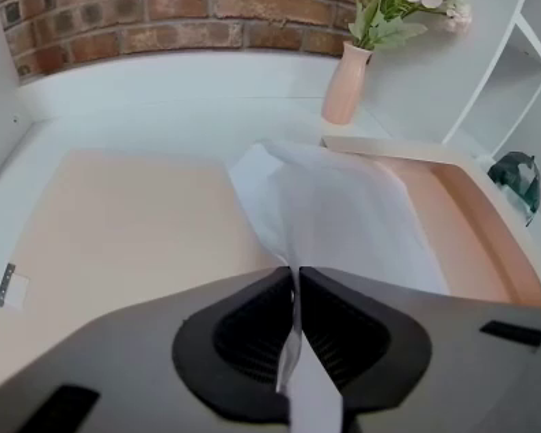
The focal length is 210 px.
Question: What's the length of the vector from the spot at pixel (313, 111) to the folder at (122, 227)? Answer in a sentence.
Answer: The direct distance between the spot at pixel (313, 111) and the folder at (122, 227) works out to 13.0 inches.

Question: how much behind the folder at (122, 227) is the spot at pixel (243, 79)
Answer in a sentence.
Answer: Taking the folder at (122, 227) as the reference, the spot at pixel (243, 79) is farther away by 4.7 inches.

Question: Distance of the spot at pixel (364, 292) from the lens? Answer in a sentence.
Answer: Seen from the camera, the spot at pixel (364, 292) lies at a depth of 3.2 inches.

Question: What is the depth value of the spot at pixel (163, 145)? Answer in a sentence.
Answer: The spot at pixel (163, 145) lies at roughly 9.9 inches from the camera.

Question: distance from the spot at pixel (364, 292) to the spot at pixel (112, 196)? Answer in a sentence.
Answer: The spot at pixel (364, 292) and the spot at pixel (112, 196) are 9.7 inches apart.

